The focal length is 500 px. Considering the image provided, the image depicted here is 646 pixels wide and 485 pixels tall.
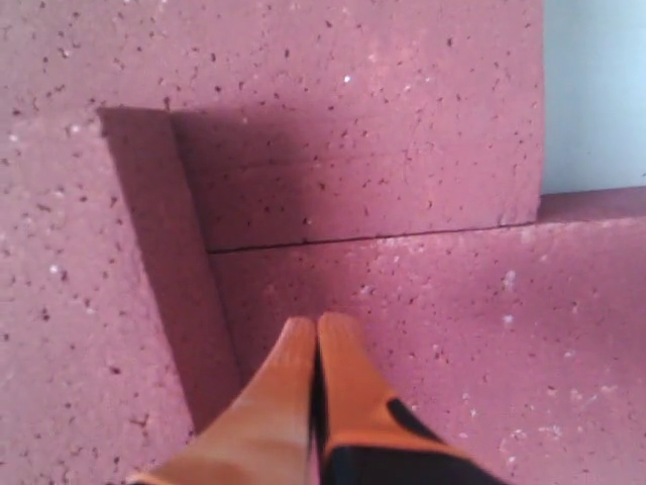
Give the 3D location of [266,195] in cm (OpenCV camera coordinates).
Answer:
(-1.8, -0.9, 16.4)

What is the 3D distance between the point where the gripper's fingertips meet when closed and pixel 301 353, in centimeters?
2.5

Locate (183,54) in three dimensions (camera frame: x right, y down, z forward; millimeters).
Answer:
(-43, -52, 155)

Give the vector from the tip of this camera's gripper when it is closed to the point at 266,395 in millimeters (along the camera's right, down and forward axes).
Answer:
(-8, -4, -39)

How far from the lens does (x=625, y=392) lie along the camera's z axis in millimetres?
182

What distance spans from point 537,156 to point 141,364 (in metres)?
0.134

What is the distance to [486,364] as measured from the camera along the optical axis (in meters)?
0.178

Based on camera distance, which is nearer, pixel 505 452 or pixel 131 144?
pixel 131 144

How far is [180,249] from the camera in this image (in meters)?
0.139

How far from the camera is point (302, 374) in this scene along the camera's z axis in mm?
89

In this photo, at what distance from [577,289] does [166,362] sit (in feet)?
0.450

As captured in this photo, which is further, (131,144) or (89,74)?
(89,74)

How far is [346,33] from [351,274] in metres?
0.078

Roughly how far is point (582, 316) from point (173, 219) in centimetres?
14.2

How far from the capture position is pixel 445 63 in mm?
158

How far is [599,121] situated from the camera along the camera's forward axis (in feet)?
0.702

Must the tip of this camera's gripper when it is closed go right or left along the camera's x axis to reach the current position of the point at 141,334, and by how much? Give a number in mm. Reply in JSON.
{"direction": "left", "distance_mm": 41}

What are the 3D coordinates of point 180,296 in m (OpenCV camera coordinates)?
(-0.037, 0.020, 0.131)

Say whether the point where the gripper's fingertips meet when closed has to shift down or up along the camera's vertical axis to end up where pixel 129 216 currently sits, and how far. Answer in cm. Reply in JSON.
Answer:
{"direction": "up", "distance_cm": 3.3}

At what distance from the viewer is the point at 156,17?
15.3cm

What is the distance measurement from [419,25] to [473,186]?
5.4 cm

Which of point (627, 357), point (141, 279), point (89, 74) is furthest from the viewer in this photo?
point (627, 357)

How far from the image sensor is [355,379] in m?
0.087

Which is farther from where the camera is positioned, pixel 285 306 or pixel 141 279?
pixel 285 306

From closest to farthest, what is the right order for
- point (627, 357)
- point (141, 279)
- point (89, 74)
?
point (141, 279), point (89, 74), point (627, 357)

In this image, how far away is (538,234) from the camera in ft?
0.554

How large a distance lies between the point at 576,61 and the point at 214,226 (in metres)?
0.164
